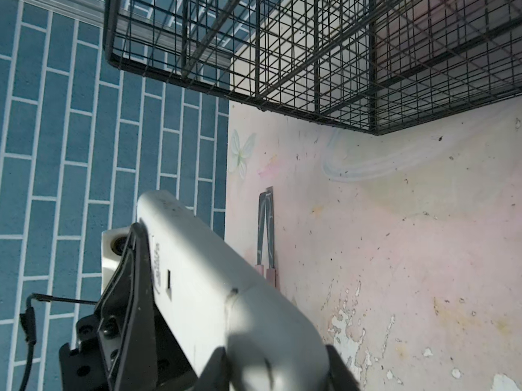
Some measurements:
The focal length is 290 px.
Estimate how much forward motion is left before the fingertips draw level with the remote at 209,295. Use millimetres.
11 mm
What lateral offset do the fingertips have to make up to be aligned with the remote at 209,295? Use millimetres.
left by 19 mm
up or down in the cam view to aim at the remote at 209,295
up
